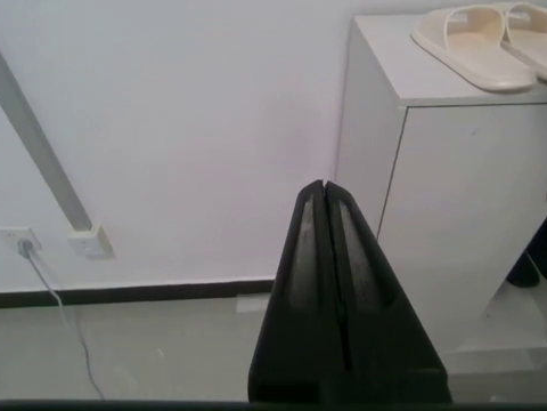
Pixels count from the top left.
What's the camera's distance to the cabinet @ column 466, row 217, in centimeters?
44.0 cm

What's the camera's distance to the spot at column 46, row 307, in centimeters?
91.6 cm

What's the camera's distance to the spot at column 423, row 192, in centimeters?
40.6 cm

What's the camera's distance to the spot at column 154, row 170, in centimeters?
67.3 cm

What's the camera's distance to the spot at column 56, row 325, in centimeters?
88.9 cm

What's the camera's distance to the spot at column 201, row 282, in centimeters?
89.2 cm

